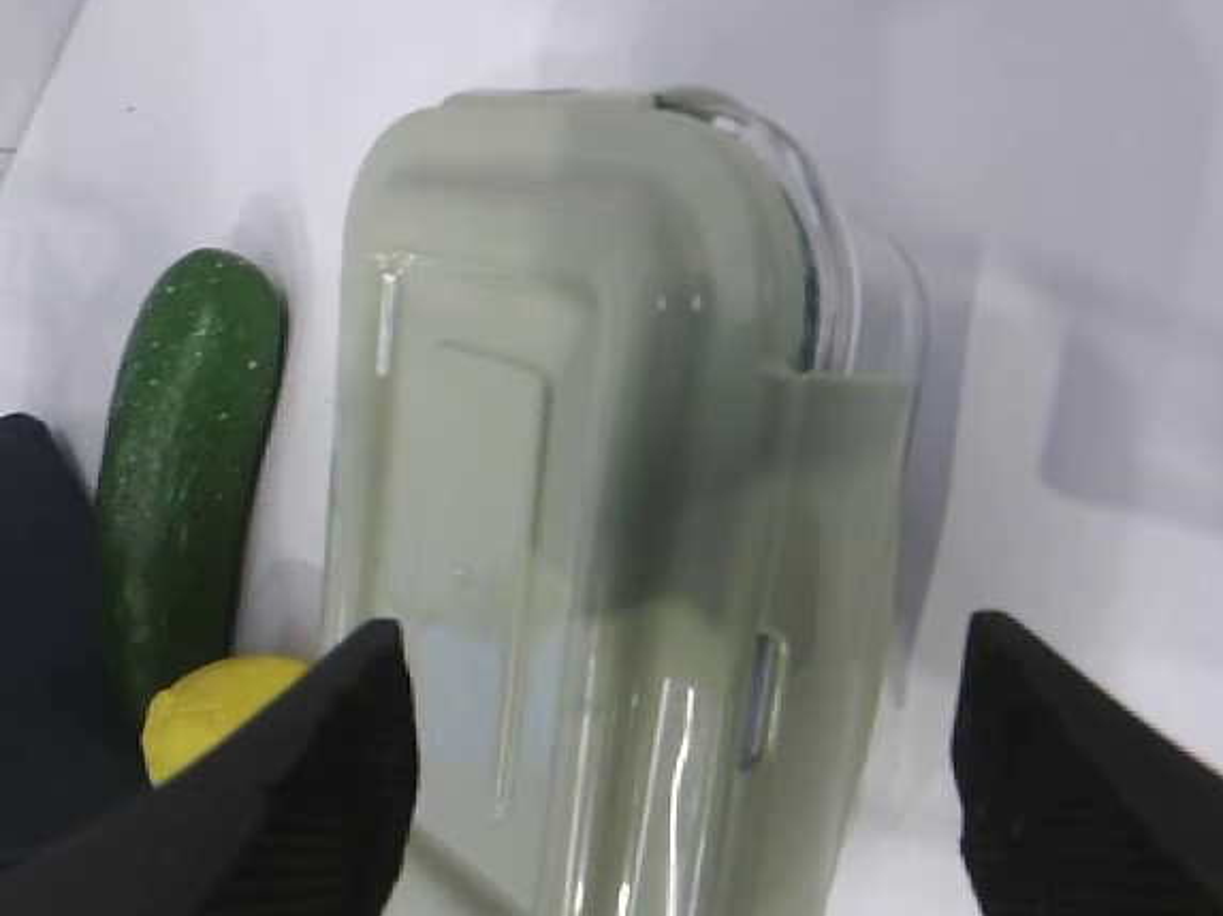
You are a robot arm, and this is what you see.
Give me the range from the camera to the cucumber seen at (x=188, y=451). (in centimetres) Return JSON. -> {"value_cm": 30.6}
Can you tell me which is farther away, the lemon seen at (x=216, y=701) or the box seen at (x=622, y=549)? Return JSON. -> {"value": "lemon"}
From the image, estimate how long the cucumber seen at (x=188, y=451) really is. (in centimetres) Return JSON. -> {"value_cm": 14.9}
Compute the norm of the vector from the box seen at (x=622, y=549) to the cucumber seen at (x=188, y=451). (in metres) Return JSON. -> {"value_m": 0.224}
